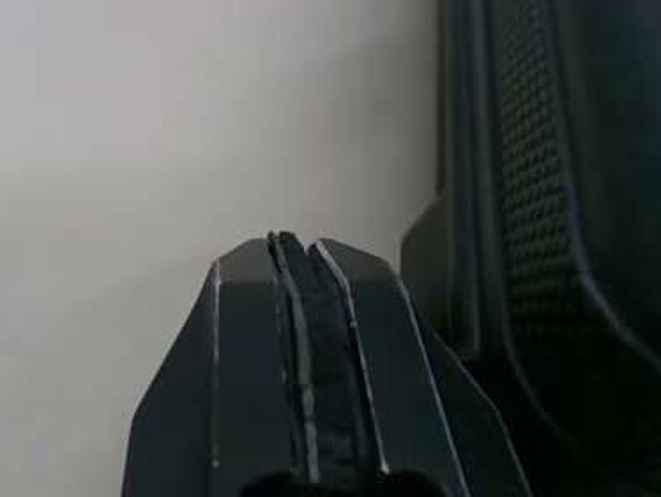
Which is closest to the camera between the spot at <163, 469> and the spot at <495, 43>?
The spot at <163, 469>.
Which is closest to the camera between the spot at <582, 175> and the spot at <9, 363>?
The spot at <582, 175>.
Find the distance between the spot at <555, 202> and the spot at <9, 363>. [cm]
Approximately 8 cm.
the spot at <619, 467> further than 8.8 cm from cam
True or false?
False.
Find the distance between the spot at <349, 398> and the camera. [cm]
Approximately 6 cm.
